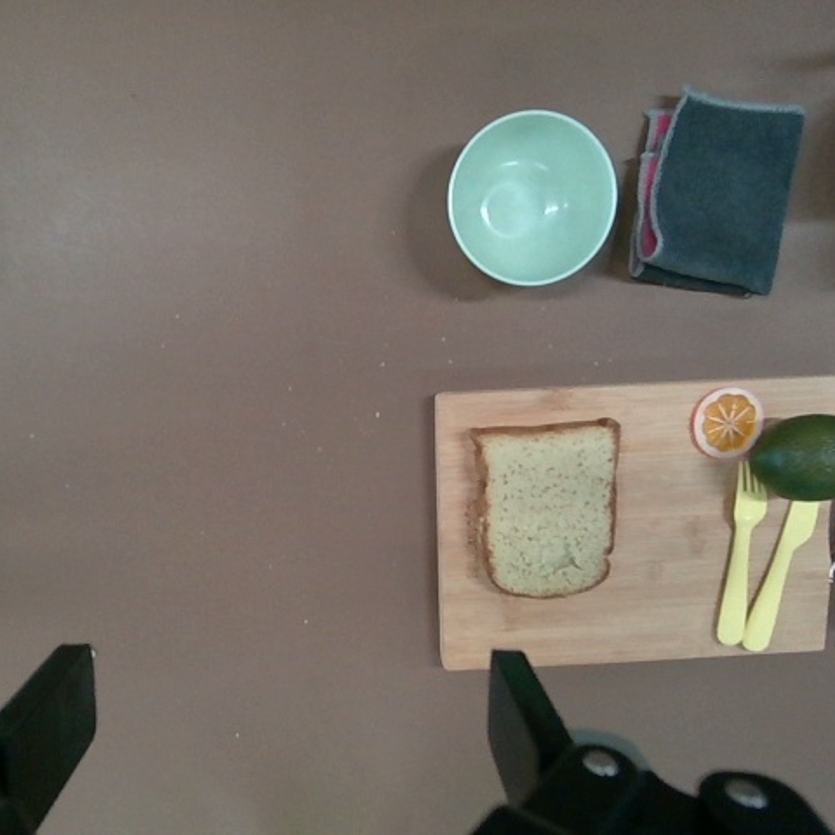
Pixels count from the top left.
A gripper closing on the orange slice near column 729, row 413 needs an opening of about 5.6 cm.
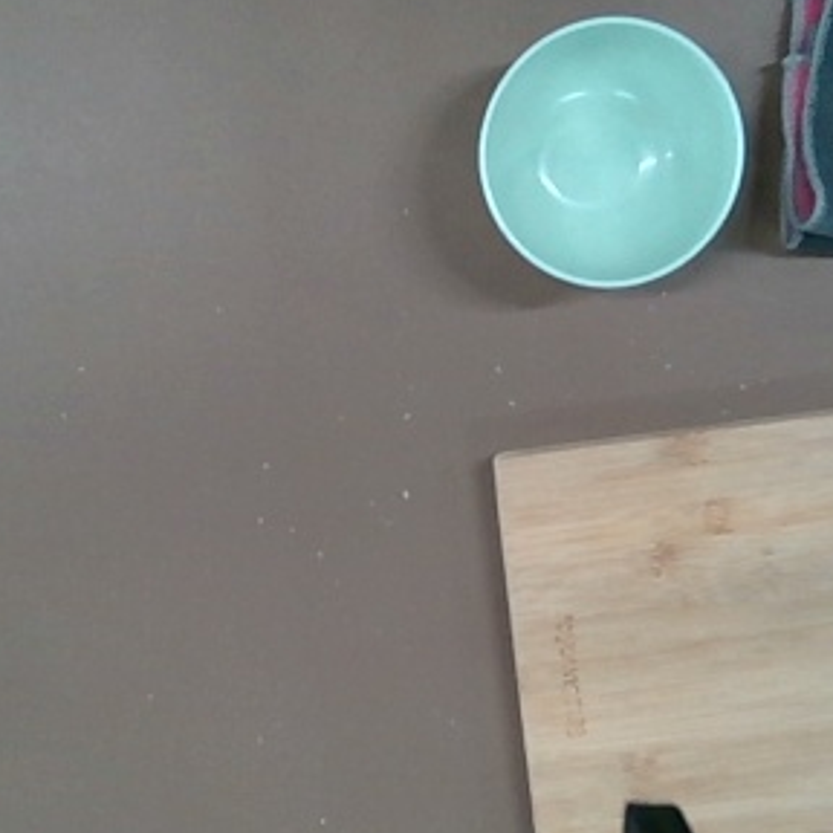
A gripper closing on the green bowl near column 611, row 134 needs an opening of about 11.9 cm.
